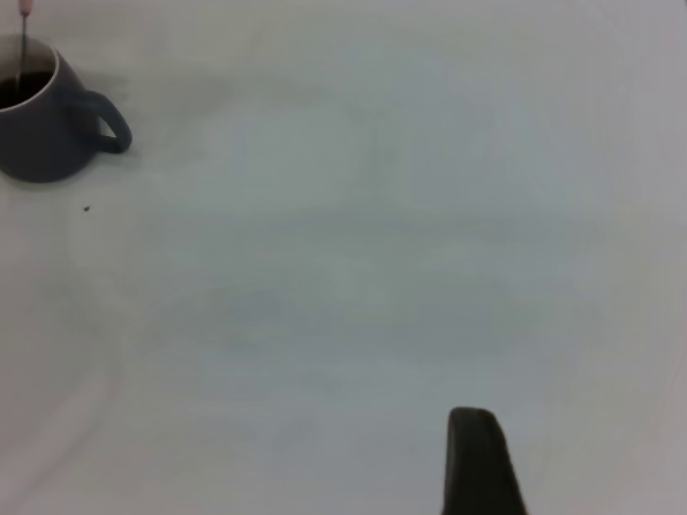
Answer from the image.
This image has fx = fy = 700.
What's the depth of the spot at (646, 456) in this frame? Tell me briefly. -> About 17.9 inches.
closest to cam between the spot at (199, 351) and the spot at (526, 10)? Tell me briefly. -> The nearer one is the spot at (199, 351).
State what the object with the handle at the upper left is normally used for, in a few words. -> holding drinks
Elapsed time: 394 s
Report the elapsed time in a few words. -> 394 seconds
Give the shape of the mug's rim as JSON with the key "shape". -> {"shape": "round"}
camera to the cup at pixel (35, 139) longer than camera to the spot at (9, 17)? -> no
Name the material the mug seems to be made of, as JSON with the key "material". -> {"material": "ceramic"}
